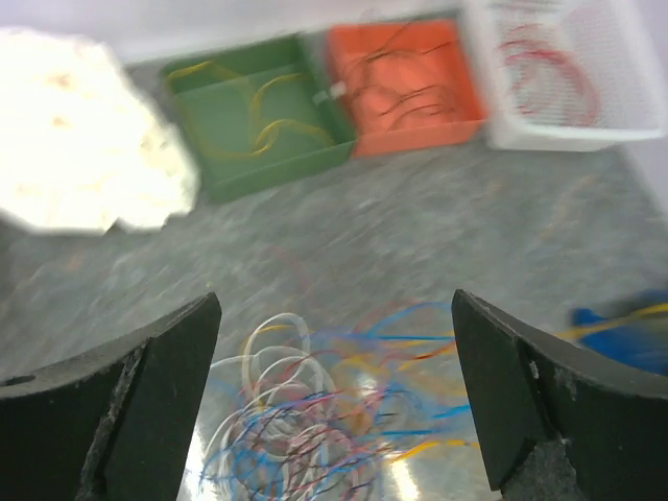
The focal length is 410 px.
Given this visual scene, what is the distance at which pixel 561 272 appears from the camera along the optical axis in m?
0.58

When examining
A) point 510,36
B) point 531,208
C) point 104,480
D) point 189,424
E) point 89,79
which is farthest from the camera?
point 510,36

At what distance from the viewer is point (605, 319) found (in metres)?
0.57

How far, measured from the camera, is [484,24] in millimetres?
571

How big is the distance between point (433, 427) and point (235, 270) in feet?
1.00

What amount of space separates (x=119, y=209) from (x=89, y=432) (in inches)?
18.29

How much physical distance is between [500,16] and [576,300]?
50.8 cm

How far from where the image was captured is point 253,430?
0.45 metres

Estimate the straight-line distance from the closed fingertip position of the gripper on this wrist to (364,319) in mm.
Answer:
372

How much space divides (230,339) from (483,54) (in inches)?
20.55

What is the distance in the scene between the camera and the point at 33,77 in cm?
43.1

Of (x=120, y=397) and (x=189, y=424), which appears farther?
(x=189, y=424)

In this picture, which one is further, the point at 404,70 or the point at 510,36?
the point at 510,36

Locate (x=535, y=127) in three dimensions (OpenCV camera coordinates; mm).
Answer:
(254, -161, 525)

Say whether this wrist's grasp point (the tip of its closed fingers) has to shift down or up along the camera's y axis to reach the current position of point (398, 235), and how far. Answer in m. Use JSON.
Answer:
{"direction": "up", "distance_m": 0.041}

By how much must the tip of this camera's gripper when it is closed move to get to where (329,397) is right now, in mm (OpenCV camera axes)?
(-11, 150, 325)

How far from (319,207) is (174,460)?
1.500ft

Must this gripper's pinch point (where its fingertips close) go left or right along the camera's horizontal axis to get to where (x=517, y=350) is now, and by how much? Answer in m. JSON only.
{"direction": "right", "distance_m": 0.043}

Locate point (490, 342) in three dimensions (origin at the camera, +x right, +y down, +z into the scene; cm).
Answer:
(4.2, 2.5, 11.3)

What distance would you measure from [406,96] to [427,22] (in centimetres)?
11.1

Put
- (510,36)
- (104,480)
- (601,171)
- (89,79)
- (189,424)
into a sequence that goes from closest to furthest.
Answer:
1. (104,480)
2. (189,424)
3. (89,79)
4. (601,171)
5. (510,36)

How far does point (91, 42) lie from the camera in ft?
1.80

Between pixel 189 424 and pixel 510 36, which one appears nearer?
pixel 189 424

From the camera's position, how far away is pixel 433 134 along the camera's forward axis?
1.876 ft

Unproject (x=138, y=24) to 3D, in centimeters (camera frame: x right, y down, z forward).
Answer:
(-27.6, -31.1, 55.3)

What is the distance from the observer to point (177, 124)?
54.7 centimetres

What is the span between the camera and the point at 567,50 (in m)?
0.72
